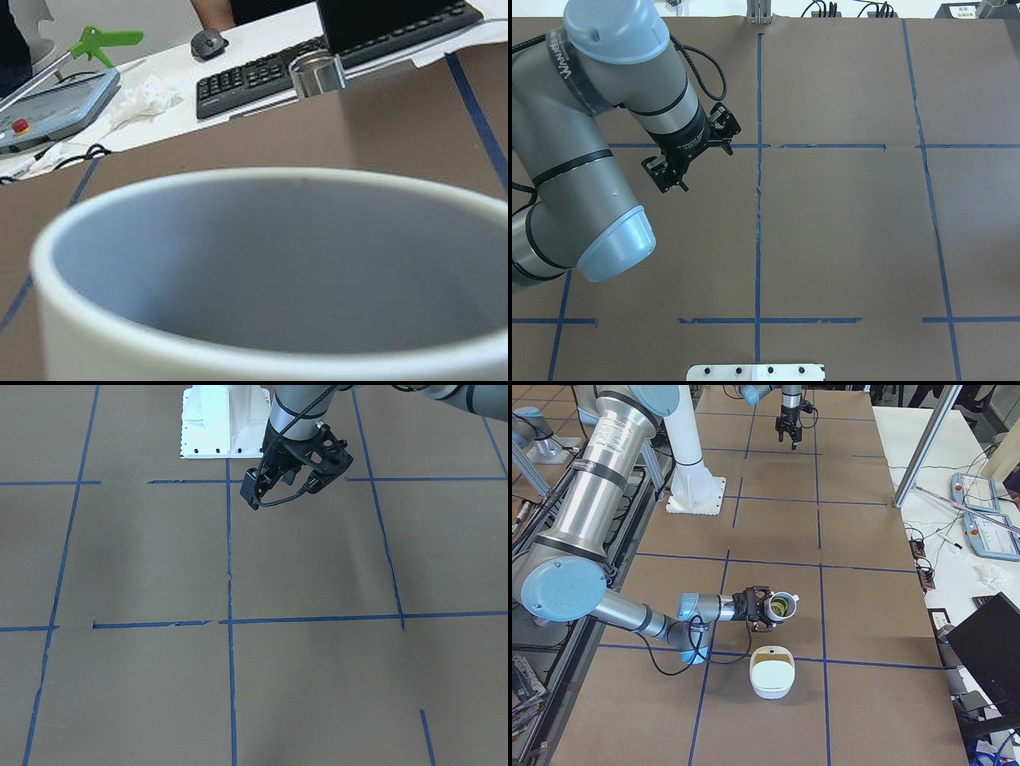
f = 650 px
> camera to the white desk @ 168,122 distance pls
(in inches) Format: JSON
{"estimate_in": 41.0}
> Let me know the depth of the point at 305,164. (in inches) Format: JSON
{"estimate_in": 22.9}
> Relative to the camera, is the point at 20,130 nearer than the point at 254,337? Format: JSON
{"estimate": false}
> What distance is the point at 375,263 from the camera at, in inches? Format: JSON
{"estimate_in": 5.3}
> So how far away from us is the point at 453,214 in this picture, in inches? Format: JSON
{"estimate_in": 5.0}
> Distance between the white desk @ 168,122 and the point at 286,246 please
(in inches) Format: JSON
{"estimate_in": 36.3}
